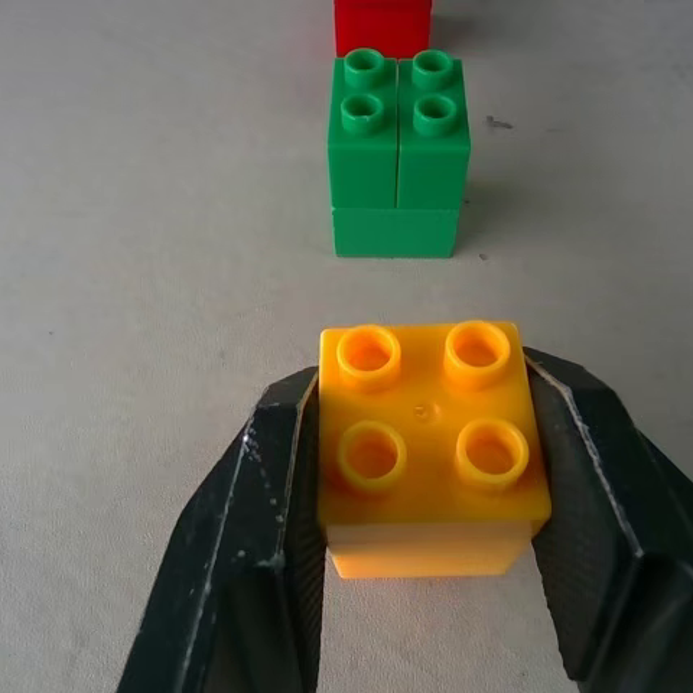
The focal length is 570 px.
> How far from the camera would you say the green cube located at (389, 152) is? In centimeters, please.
12.4
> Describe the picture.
A black gripper holds a yellow-orange toy brick above a grey surface, with green bricks and a partly visible red brick beyond it.
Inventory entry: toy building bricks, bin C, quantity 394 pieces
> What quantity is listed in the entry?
The entry lists 394 pieces.
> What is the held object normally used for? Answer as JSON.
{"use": "building toy structures"}
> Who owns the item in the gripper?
I can't tell who owns it from the photo.
